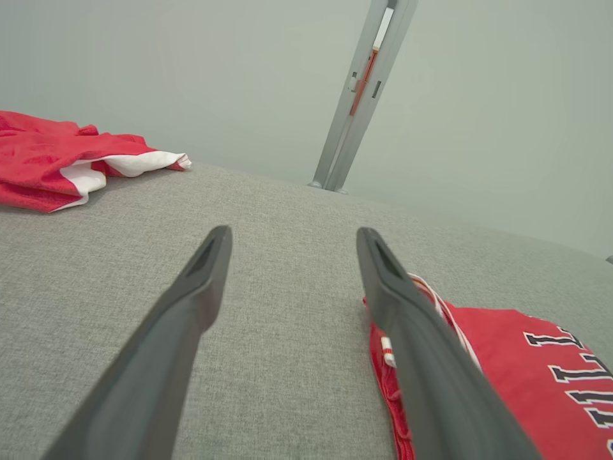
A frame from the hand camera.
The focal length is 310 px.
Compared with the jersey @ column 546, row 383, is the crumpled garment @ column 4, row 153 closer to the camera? No.
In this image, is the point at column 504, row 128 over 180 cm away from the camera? No.
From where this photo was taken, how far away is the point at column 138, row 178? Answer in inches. 13.1 in.
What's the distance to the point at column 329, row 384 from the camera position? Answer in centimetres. 20.8 cm.
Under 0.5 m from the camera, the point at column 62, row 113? No.
